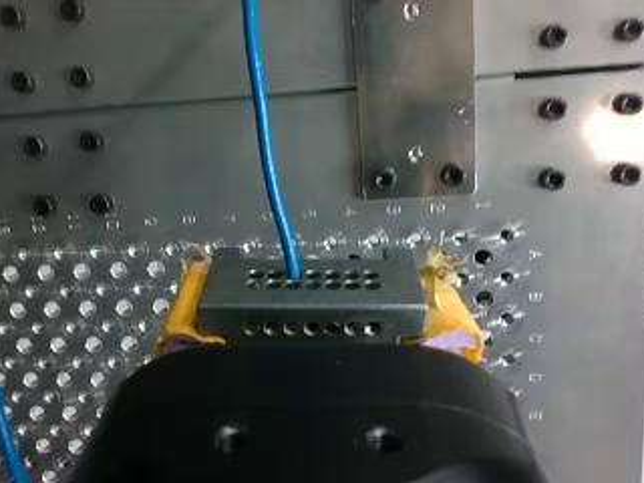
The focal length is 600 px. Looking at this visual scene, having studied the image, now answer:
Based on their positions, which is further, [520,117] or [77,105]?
[77,105]

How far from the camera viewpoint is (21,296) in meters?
0.32

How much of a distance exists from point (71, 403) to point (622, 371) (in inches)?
10.99

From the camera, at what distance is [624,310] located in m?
0.27

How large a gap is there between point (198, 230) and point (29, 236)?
0.297ft

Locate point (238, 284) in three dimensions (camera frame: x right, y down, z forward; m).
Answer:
(-0.016, 0.009, 0.118)

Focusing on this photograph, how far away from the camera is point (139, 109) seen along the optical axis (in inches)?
11.29

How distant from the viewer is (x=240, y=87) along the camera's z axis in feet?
0.91

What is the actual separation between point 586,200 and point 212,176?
6.69 inches

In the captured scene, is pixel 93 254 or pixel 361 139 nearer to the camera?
pixel 361 139

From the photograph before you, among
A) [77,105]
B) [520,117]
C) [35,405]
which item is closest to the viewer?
[520,117]

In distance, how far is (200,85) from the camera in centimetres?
28.0

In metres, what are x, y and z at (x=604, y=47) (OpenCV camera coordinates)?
(0.117, -0.080, 0.254)

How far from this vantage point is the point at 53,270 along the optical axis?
1.022 ft

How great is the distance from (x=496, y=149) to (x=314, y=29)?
96 millimetres

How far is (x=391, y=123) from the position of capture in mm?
268

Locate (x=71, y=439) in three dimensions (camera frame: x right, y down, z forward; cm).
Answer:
(-13.8, 11.0, 33.1)

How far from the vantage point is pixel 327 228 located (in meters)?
0.29

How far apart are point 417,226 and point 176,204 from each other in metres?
0.12

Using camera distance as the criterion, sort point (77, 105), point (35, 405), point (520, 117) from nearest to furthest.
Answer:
1. point (520, 117)
2. point (77, 105)
3. point (35, 405)

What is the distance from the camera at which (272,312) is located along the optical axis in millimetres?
112

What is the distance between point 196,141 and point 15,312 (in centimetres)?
13.9

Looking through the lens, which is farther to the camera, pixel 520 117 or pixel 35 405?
pixel 35 405
